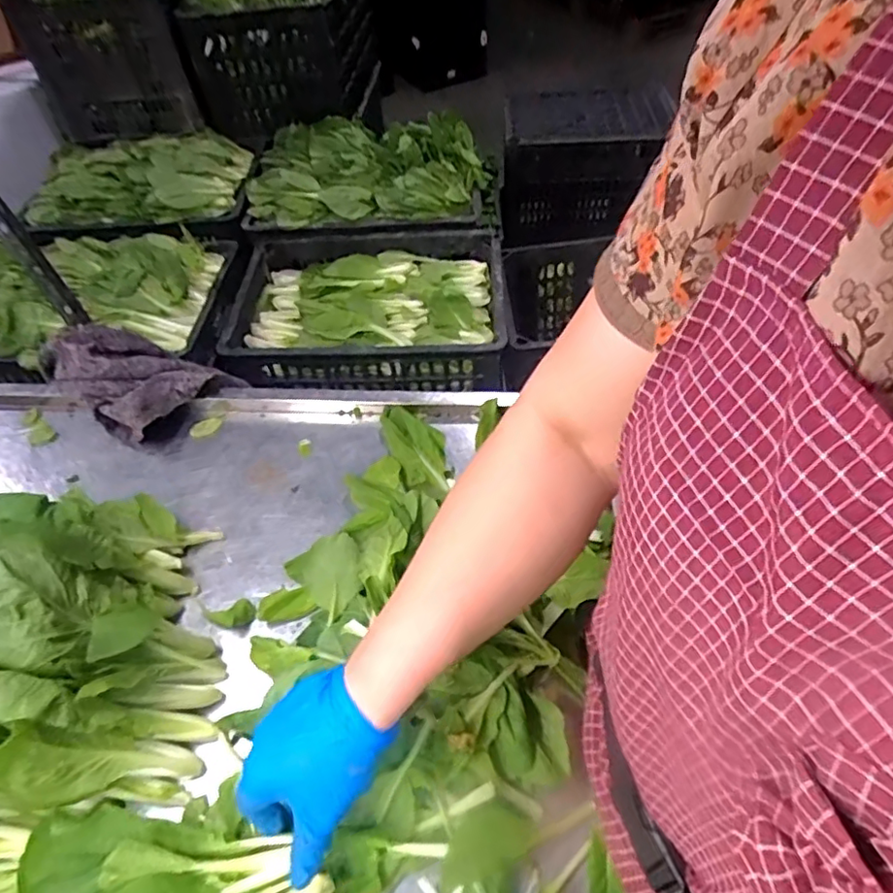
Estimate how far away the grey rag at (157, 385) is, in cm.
68.8
